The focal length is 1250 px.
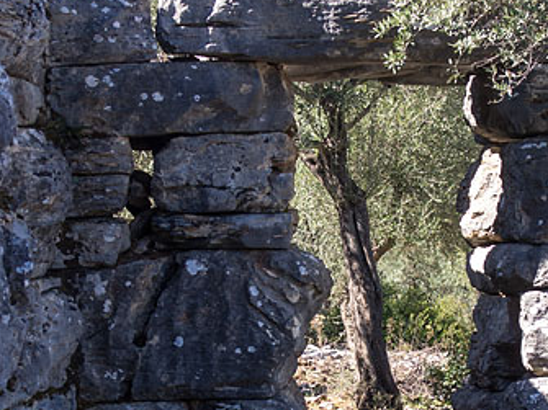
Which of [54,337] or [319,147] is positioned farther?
[319,147]

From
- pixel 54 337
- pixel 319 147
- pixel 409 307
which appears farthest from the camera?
pixel 409 307

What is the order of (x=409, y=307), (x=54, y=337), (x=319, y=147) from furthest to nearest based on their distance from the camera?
(x=409, y=307) → (x=319, y=147) → (x=54, y=337)

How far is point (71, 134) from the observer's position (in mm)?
9884

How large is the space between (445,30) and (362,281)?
174 inches

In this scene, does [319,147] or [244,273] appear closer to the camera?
[244,273]

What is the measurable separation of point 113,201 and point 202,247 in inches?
31.1

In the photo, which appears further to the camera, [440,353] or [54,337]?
[440,353]

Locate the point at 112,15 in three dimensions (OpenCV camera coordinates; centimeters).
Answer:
(-126, -147, 988)

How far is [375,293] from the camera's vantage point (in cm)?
1336

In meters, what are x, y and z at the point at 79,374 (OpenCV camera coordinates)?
(-1.54, 1.34, 9.82)

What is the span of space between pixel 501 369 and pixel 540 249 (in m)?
1.20

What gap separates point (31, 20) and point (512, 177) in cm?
385

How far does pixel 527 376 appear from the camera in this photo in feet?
32.6

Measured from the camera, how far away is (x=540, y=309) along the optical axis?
954 cm

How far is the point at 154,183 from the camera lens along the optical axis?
32.9ft

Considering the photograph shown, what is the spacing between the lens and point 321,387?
1415cm

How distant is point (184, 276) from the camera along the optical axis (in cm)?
993

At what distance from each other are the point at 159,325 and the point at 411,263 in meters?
8.30

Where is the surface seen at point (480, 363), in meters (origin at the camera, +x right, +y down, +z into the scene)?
(1.76, 1.35, 10.51)

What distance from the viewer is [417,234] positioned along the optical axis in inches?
567

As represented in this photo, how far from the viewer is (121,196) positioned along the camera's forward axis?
32.5ft

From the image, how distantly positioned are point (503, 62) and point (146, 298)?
3368 mm
